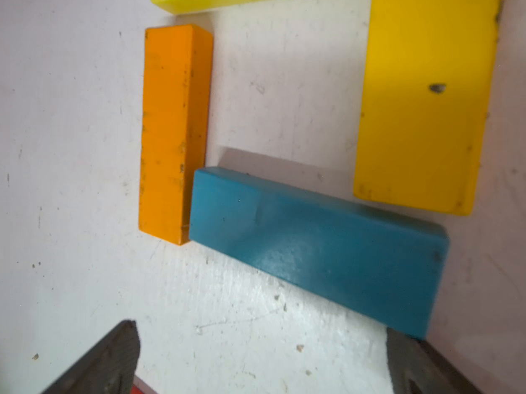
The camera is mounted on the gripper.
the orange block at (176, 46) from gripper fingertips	4.3 inches
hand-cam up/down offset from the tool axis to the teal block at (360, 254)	1.1 inches up
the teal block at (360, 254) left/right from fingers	1.1 inches right
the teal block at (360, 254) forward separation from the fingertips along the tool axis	0.3 inches
